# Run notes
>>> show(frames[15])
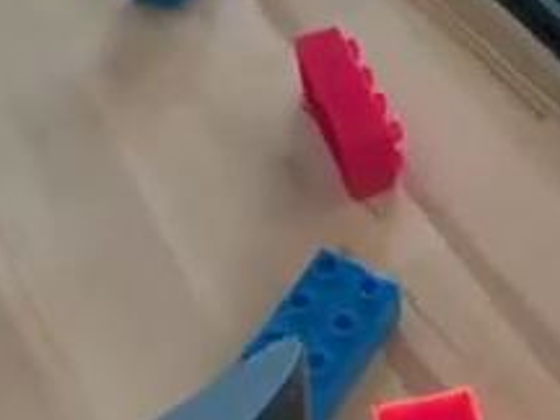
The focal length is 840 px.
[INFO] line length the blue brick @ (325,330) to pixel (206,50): 0.175 m
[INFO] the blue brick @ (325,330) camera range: 0.278 m
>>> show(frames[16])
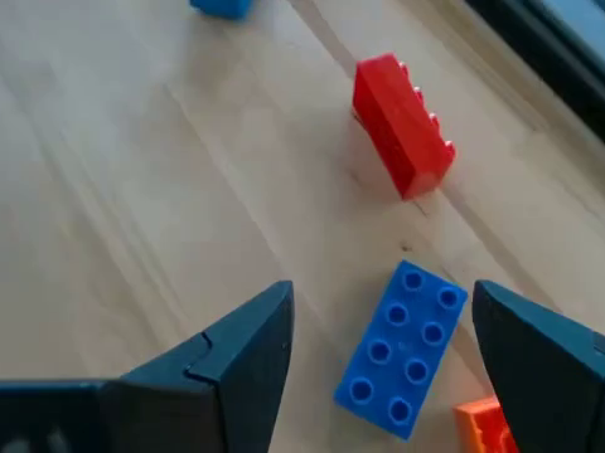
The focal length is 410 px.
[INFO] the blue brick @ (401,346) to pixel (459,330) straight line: 0.040 m
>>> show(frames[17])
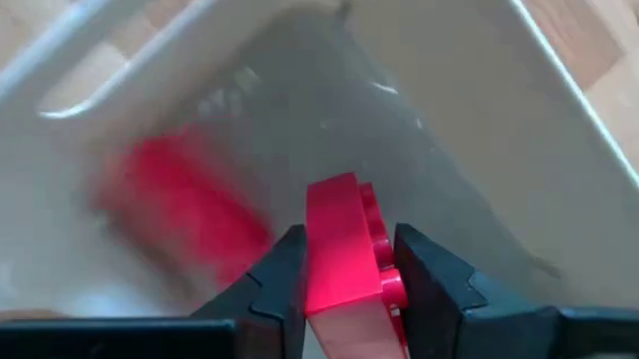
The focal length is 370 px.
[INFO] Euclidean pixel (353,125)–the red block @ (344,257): 0.084 m
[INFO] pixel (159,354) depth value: 0.036 m
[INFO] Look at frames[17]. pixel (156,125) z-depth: 0.156 m
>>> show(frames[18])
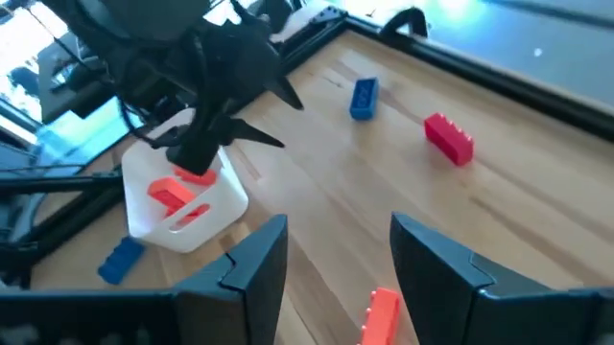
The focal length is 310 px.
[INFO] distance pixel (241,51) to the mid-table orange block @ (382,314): 0.263 m
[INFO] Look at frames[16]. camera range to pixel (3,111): 0.232 m
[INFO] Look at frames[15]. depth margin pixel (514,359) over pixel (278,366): 0.187 m
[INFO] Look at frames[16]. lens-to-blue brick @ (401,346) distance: 0.161 m
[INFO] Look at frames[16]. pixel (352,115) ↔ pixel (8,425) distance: 0.212 m
